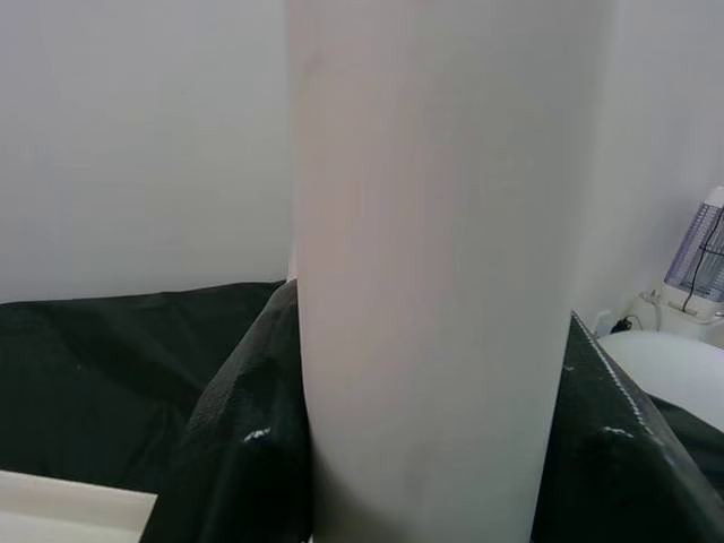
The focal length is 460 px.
estimated depth of the point at (577,325): 6.8 centimeters
3D dist the point at (129,458) to the point at (285,350): 34.7 centimeters
3D dist the point at (266,353) to the point at (433,515): 3.0 centimeters
the point at (338,311)/the point at (129,458) farther from lens: the point at (129,458)
estimated depth of the point at (451,337): 5.3 centimeters
spatial distance the point at (577,325) to the point at (338,311): 3.8 centimeters
measured depth of the point at (285,350): 6.3 centimeters
